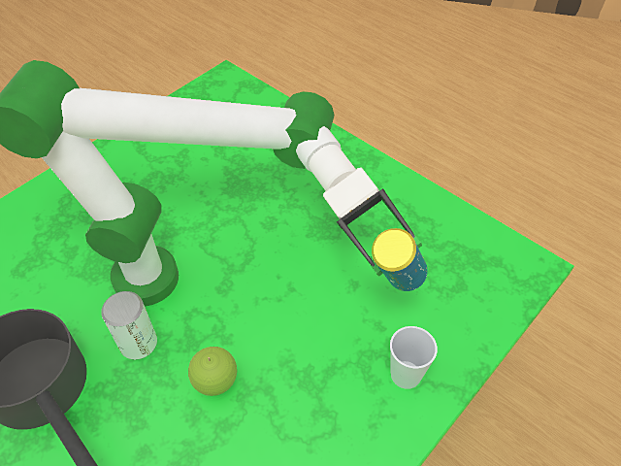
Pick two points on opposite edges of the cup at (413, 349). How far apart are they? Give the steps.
Physical span ≈ 10.1 cm
Edge pixels: (413, 326), (413, 386)
Span in pixels = 386 - 326 = 60 px
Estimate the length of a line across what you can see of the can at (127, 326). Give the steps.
Physical span ≈ 6.1 cm
Edge pixels: (112, 334), (147, 316)
Span in pixels = √((147 - 112)² + (334 - 316)²) = 39 px
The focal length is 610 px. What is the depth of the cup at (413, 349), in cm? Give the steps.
Distance = focal length · physical span / span in pixels = 610 · 10.1 / 60 = 102.7 cm
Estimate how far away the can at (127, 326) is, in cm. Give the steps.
Distance = focal length · physical span / span in pixels = 610 · 6.1 / 39 = 95.4 cm
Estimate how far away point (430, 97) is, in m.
2.812
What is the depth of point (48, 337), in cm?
106.8
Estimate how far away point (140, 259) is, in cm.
104.7
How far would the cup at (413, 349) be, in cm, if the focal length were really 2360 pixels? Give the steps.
Distance = focal length · physical span / span in pixels = 2360 · 10.1 / 60 = 397.3 cm
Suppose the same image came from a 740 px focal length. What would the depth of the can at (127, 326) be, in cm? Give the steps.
Distance = focal length · physical span / span in pixels = 740 · 6.1 / 39 = 115.7 cm
